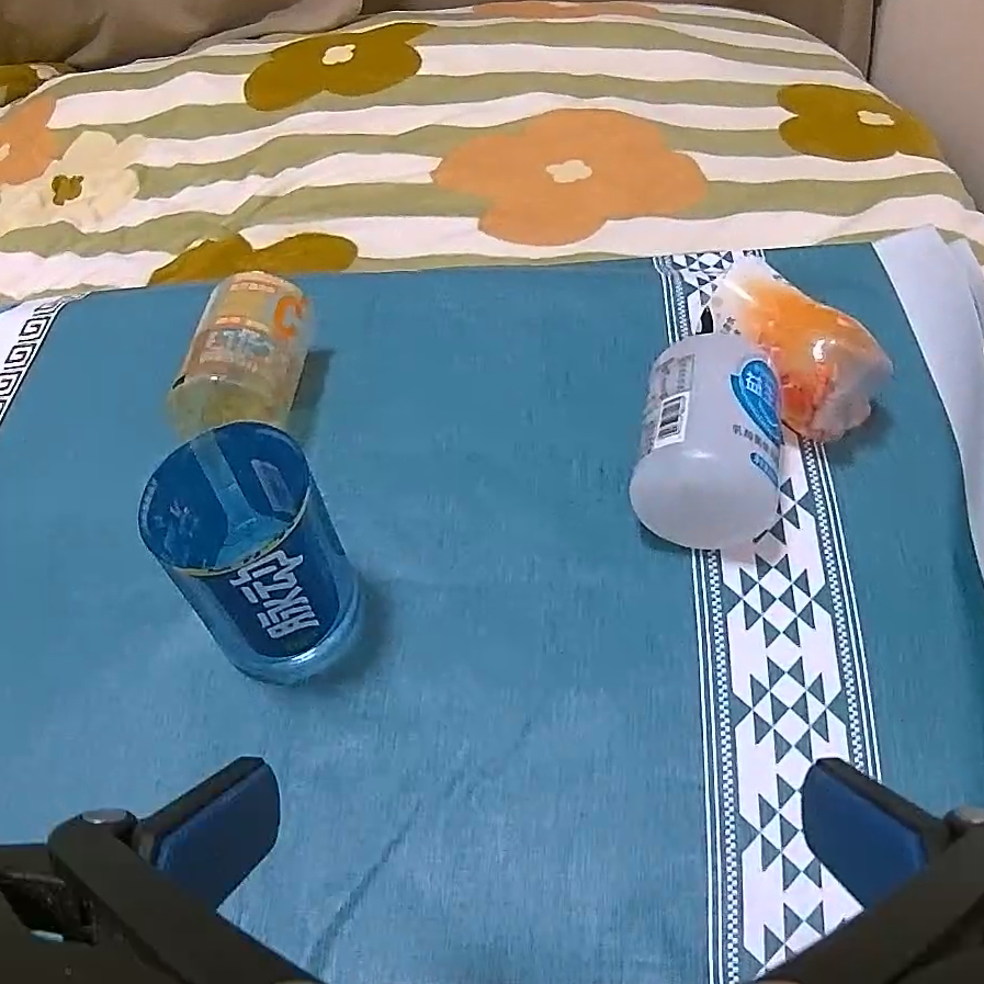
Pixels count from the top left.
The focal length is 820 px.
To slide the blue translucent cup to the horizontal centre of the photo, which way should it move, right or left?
right
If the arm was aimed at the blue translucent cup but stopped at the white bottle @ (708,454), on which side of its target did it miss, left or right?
right
